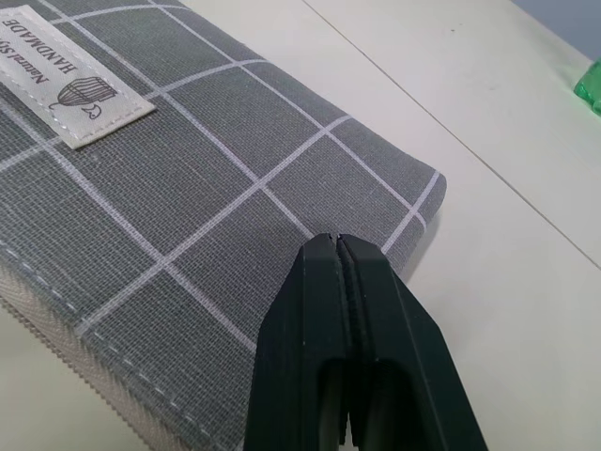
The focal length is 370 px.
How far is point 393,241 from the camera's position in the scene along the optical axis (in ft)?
0.397

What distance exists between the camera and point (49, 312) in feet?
0.257

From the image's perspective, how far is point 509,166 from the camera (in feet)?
0.744

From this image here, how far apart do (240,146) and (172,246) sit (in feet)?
0.135

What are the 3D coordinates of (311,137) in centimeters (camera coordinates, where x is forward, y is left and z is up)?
(12.9, -0.5, 3.1)

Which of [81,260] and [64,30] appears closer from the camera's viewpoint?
[81,260]

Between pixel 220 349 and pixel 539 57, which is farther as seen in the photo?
pixel 539 57

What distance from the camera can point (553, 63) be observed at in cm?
40.2

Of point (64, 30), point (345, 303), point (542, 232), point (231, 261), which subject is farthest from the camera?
point (542, 232)

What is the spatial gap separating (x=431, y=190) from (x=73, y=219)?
119 mm

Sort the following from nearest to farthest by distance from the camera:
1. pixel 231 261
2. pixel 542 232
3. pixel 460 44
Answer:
pixel 231 261 → pixel 542 232 → pixel 460 44

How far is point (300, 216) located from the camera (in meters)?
0.110

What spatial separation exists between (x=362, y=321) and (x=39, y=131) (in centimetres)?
9.6

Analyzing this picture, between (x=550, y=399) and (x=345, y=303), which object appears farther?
(x=550, y=399)

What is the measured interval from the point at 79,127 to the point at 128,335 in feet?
0.199

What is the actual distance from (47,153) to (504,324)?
6.39 inches

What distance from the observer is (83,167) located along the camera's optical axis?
0.096 metres

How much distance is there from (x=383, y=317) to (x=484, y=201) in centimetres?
15.6

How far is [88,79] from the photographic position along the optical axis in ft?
0.369

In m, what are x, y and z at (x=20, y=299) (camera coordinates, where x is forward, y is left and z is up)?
(0.080, 0.060, -0.016)

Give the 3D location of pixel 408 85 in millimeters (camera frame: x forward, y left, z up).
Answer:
(249, -76, 94)

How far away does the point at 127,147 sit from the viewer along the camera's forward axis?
103mm

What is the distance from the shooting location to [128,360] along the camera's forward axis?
0.076 m
